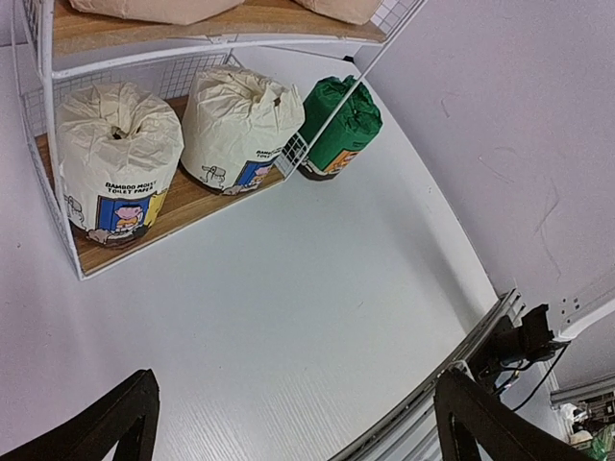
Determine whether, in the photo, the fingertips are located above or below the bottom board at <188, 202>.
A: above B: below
B
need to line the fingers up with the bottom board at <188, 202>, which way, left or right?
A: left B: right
A
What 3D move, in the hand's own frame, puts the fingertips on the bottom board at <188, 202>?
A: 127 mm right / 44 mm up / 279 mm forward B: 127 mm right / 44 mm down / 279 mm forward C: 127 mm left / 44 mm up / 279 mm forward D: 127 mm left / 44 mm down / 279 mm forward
D
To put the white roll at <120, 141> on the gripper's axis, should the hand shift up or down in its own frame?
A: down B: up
B
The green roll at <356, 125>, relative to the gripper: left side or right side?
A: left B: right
B
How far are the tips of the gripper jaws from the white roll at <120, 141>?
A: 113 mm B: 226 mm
B
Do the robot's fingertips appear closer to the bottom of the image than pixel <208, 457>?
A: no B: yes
A
